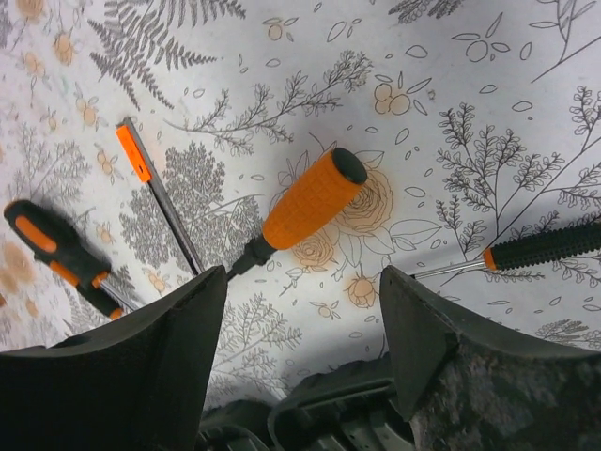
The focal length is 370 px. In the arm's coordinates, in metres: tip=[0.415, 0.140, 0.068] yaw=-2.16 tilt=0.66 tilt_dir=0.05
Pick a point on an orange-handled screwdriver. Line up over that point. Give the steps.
Orange-handled screwdriver: pixel (311, 199)
Going straight down, the gripper lands at: (350, 228)
Error right in the image ≈ -0.011 m
Error up in the image ≈ 0.022 m
Image right, in the arm's axes = (cos(yaw), sin(yaw)) = (cos(-2.16), sin(-2.16)) = (-0.556, -0.831)
Image up, in the arm's axes = (-sin(yaw), cos(yaw)) = (0.831, -0.556)
Move = error right × image right + error up × image up = -0.011 × (-0.556, -0.831) + 0.022 × (0.831, -0.556) = (0.024, -0.003) m
Target = tip + move = (0.415, 0.140) + (0.024, -0.003) = (0.439, 0.137) m
Length of the move = √(0.024² + (-0.003)²) = 0.024 m
Already lined up (within 0.02 m)? 0.024 ≥ 0.02, so no
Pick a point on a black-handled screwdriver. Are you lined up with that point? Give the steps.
Black-handled screwdriver: pixel (548, 246)
Going straight down, the gripper lands at: (350, 228)
Error right in the image ≈ 0.092 m
Error up in the image ≈ 0.008 m, ignoring height (the point only appears below the landing spot because of the viewpoint)
Image right, in the arm's axes = (cos(yaw), sin(yaw)) = (cos(-2.16), sin(-2.16)) = (-0.556, -0.831)
Image up, in the arm's axes = (-sin(yaw), cos(yaw)) = (0.831, -0.556)
Move = error right × image right + error up × image up = 0.092 × (-0.556, -0.831) + 0.008 × (0.831, -0.556) = (-0.045, -0.081) m
Target = tip + move = (0.415, 0.140) + (-0.045, -0.081) = (0.370, 0.059) m
Length of the move = √((-0.045)² + (-0.081)²) = 0.093 m
Lined up (within 0.02 m)? 0.093 ≥ 0.02, so no
